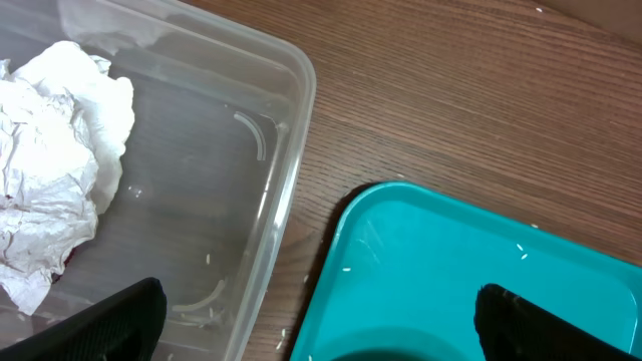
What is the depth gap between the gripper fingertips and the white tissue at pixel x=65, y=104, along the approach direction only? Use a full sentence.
Projected onto the approach axis, the distance from the fingertips to the white tissue at pixel x=65, y=104 comes to 11.3cm.

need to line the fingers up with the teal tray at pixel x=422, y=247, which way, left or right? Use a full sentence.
To center on the teal tray at pixel x=422, y=247, the arm must translate right.

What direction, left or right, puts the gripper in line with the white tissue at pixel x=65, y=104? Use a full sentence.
To bring the tool in line with the white tissue at pixel x=65, y=104, nudge it left.

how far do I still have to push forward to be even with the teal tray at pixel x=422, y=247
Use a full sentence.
The axial distance from the jaws to the teal tray at pixel x=422, y=247 is 14.1cm.

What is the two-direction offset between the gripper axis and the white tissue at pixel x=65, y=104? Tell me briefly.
It's 14.6cm left and 3.1cm up.

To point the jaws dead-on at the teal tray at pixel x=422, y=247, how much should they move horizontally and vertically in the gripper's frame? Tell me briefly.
The gripper should go 8.1cm right and 9.0cm down.

